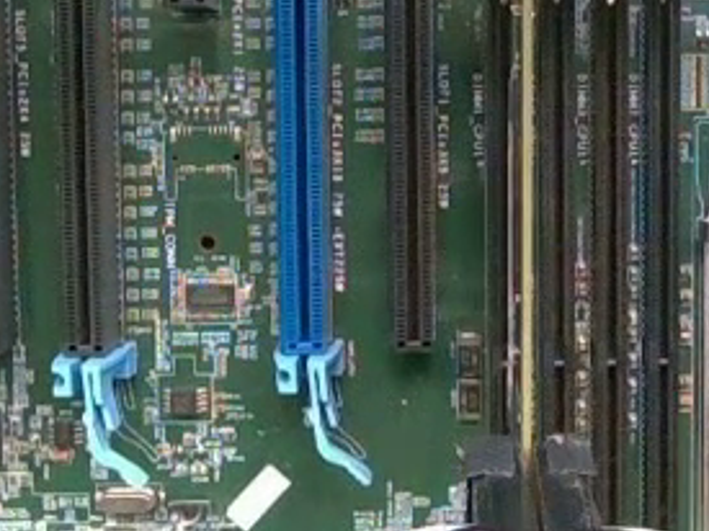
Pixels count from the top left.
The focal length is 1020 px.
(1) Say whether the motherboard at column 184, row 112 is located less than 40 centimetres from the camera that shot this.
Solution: Yes
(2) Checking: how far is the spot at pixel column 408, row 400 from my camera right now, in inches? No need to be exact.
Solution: 8 inches
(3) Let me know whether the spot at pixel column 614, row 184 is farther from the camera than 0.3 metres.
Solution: No
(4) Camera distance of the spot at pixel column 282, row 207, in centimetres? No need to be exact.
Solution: 19 centimetres
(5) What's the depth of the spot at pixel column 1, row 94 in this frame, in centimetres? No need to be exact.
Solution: 20 centimetres
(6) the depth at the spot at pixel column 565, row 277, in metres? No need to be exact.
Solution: 0.20 metres
